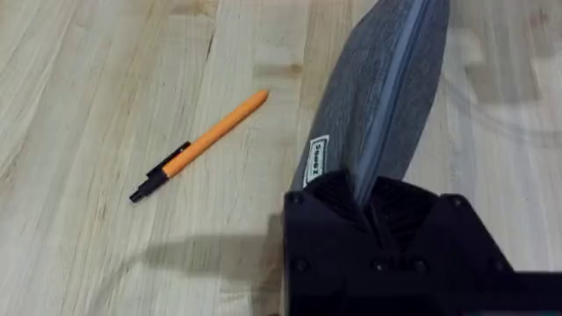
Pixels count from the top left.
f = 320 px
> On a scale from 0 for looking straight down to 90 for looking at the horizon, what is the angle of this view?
About 19 deg.
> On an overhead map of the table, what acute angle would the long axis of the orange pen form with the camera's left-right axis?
About 44 deg.
